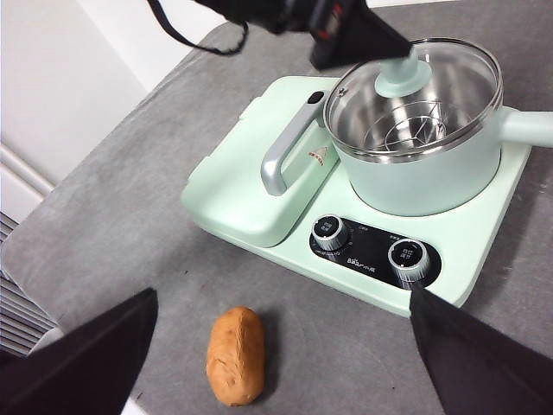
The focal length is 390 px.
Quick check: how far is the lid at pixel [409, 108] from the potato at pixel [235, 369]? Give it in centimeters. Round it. Best guess: 31 cm.
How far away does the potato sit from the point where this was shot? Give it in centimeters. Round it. Somewhere near 38 cm.
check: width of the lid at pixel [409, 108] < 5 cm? No
